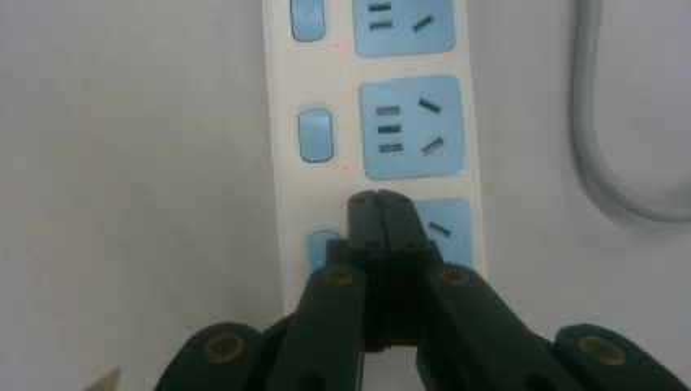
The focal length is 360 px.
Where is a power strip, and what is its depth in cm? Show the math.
Location: (370, 123)
Edge pixels: (274, 155), (477, 141)
Span in pixels = √((477 - 274)² + (155 - 141)²) = 203 px
True span ≈ 7.0 cm
Distance from the camera = focal length × true span / span in pixels = 360 × 7.0 / 203 = 12.4 cm
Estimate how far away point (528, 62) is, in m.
0.15
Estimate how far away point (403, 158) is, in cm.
12.0
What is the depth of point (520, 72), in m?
0.15
